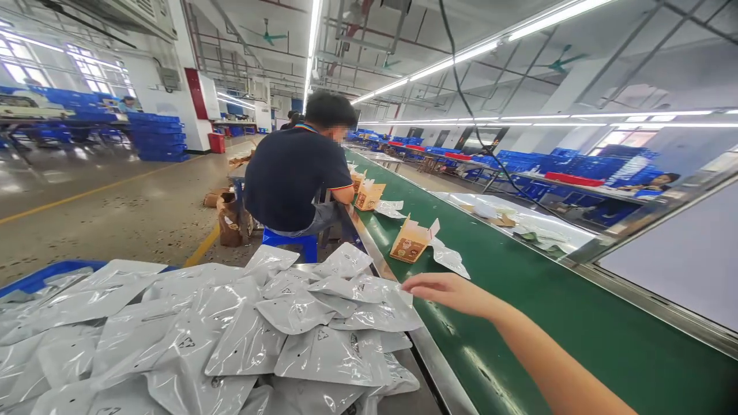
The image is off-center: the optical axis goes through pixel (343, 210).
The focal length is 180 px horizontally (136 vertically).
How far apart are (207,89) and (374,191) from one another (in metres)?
4.779

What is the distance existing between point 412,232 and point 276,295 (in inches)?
14.18

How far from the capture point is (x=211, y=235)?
1.635 metres

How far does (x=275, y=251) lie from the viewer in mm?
463

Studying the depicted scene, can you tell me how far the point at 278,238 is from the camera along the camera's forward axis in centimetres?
96.4

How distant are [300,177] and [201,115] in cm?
511.9

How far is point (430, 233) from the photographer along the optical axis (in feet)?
1.571

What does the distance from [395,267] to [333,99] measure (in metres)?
0.836

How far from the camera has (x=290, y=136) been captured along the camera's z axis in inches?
28.36

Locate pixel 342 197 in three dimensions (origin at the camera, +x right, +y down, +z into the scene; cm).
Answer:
(-0.5, -7.9, 82.5)

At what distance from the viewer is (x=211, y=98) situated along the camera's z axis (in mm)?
3780

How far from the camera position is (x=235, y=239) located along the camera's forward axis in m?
1.433

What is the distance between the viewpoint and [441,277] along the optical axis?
11.14 inches

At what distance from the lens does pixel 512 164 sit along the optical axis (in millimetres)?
4633

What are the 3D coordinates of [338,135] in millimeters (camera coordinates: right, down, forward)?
(-19, -416, 760)

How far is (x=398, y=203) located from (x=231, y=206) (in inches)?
44.12

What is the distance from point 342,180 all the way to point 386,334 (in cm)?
68.0

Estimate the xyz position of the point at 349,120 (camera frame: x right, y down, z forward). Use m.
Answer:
(0.026, -0.491, 0.752)
